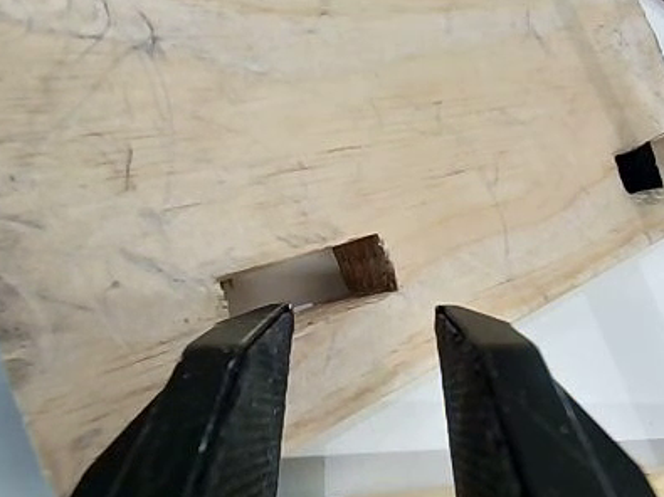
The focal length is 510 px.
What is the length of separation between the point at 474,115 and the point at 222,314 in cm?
9.2

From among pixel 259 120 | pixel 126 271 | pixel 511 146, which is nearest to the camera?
pixel 126 271

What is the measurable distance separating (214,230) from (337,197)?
0.029 m

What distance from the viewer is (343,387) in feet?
0.349

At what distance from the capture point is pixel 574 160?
164 mm

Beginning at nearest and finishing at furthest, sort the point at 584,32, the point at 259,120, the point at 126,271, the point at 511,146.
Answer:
the point at 126,271 < the point at 259,120 < the point at 511,146 < the point at 584,32

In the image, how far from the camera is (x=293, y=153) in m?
0.116

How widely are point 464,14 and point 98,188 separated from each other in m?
0.120

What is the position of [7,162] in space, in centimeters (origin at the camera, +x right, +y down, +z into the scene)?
(-5.5, -1.5, 9.4)

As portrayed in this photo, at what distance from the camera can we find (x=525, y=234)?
144 mm

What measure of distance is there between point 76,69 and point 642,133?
0.600ft

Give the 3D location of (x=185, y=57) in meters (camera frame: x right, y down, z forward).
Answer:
(-0.030, -0.040, 0.114)

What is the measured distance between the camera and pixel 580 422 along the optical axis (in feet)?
0.193

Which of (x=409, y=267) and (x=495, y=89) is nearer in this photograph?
(x=409, y=267)

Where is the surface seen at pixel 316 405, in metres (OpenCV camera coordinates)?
(-0.003, 0.033, 0.103)

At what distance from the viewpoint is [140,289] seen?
94 millimetres

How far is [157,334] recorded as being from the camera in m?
0.094

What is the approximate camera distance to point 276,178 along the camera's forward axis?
0.112 metres

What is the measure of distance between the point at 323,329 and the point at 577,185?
0.338ft

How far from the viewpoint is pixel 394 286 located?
0.121 m

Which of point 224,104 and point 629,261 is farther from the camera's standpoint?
point 629,261

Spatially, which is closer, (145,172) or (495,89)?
(145,172)

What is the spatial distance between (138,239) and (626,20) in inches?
8.11
